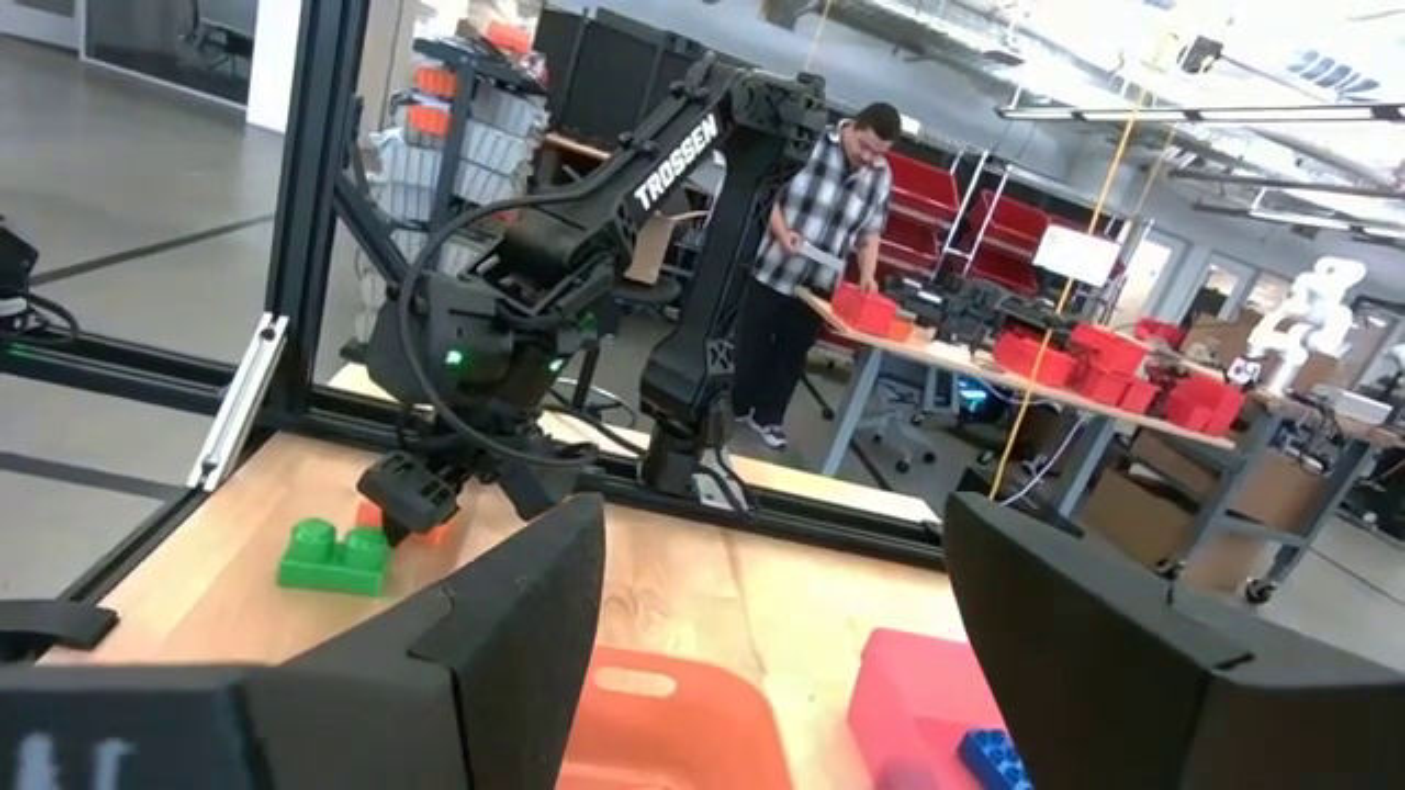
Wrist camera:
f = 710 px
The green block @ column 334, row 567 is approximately 4 centimetres in width.
